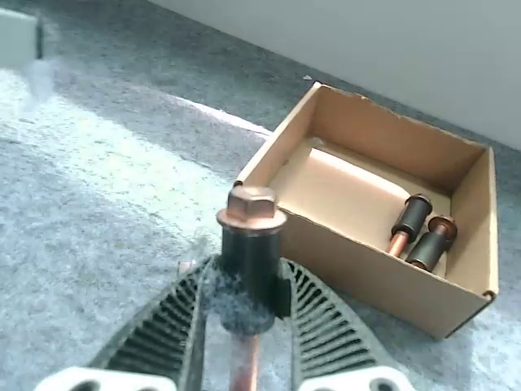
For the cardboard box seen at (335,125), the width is 5.9 in.
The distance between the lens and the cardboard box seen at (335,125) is 13.0 in.
